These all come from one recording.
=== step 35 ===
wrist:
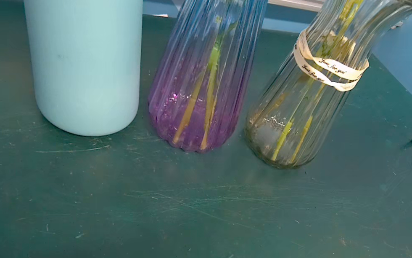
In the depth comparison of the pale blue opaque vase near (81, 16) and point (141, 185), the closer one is the pale blue opaque vase near (81, 16).
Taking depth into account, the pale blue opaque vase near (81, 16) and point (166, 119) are eleven centimetres apart.
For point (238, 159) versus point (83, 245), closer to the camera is point (83, 245).
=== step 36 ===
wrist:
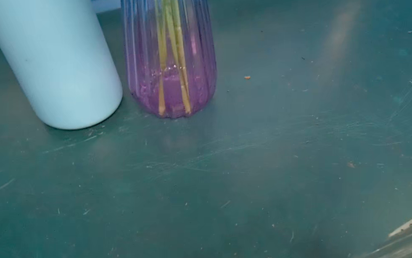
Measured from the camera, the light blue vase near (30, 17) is twenty-four centimetres away.
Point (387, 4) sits fifty-one centimetres from the camera.
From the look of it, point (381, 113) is thirty-three centimetres from the camera.
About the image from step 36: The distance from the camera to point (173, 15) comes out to twenty-six centimetres.
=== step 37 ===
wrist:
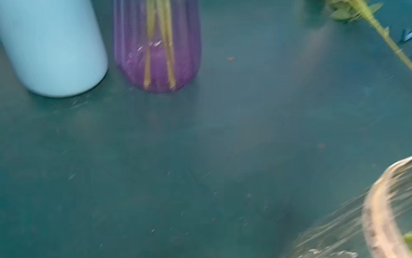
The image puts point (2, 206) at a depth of twenty-six centimetres.
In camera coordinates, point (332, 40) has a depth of forty-five centimetres.
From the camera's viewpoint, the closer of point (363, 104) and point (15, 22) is point (15, 22).
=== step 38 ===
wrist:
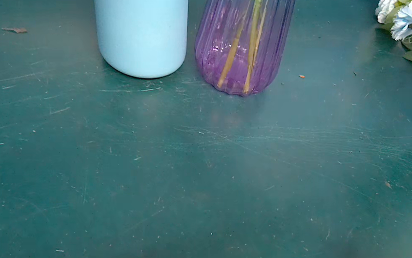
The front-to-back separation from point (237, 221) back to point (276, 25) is four centimetres.
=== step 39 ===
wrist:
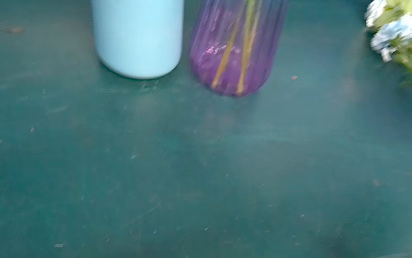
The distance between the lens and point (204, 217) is twenty-five centimetres.
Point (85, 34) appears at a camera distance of thirty-six centimetres.
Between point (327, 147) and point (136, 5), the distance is twenty-five centimetres.
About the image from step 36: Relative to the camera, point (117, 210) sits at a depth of twenty-six centimetres.
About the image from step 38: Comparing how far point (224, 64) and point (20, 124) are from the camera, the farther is point (224, 64).
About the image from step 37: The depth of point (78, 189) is twenty-seven centimetres.
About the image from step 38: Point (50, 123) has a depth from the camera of twenty-seven centimetres.
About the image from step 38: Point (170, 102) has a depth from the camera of thirty-one centimetres.
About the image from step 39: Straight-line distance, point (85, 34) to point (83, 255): twenty-five centimetres.
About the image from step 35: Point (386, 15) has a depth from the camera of twenty-three centimetres.
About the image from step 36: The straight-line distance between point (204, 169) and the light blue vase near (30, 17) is nineteen centimetres.
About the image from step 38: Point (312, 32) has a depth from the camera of forty-five centimetres.
